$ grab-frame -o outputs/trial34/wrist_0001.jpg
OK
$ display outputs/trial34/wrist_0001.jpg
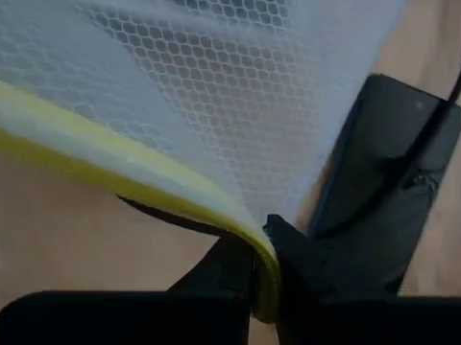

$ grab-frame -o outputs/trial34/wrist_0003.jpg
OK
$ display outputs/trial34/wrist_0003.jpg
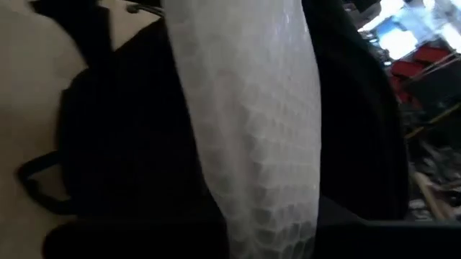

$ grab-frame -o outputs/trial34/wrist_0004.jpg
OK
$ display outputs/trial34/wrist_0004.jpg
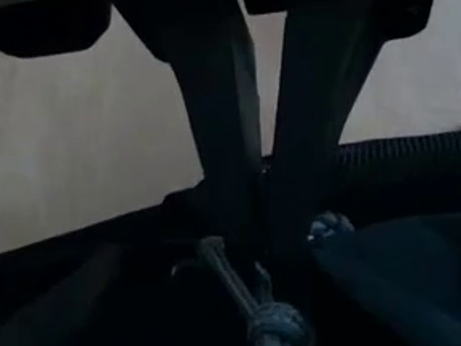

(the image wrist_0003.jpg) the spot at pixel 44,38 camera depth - 9.2 inches
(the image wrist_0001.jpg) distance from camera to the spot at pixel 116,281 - 5.9 inches
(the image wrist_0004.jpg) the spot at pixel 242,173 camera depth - 4.7 inches
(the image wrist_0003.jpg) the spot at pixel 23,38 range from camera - 8.7 inches
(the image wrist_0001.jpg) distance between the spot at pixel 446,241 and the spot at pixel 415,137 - 3.2 inches
